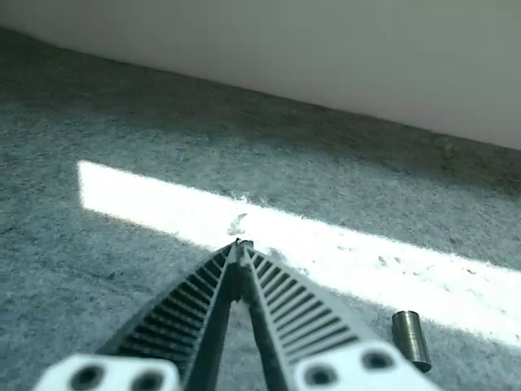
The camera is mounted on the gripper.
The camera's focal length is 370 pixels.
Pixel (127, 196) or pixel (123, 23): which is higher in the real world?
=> pixel (123, 23)
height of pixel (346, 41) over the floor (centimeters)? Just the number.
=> 7.9
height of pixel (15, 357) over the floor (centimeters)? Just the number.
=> 0.0
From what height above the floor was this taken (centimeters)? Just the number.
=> 22.6
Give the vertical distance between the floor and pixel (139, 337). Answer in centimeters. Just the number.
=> 14.0
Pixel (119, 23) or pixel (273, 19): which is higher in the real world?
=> pixel (273, 19)
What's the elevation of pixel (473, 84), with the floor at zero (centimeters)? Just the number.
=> 6.3
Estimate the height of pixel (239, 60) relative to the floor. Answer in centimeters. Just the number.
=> 3.3
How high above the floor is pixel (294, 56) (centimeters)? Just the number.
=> 5.1
